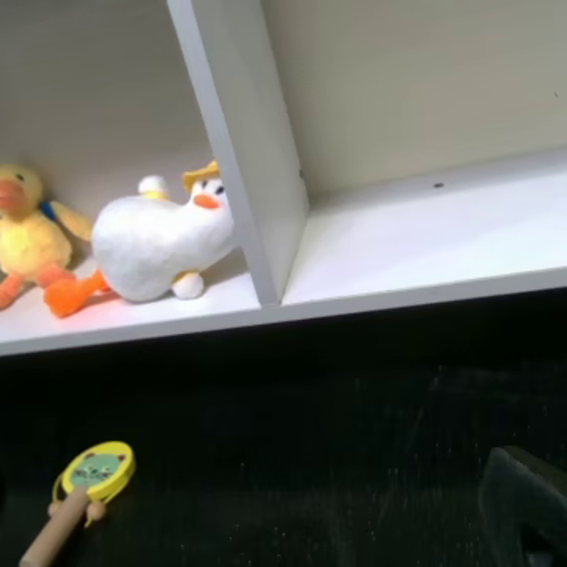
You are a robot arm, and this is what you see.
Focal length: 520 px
**If the image gets a direction arrow showing which way the wooden handle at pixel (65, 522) must move to reach the gripper, does it point right or left?**
right

**Suppose the wooden handle stays put and the white plush duck at pixel (159, 238) is blown toward it. Would the white plush duck at pixel (159, 238) drift to the right in the photo?**
no

**After turning the picture upside down, would the wooden handle end up nearer the top edge than the white plush duck at pixel (159, 238)?**
yes

**To tow the white plush duck at pixel (159, 238) over to the yellow plush duck at pixel (25, 237), which way should the robot drag it, left or right?**
left

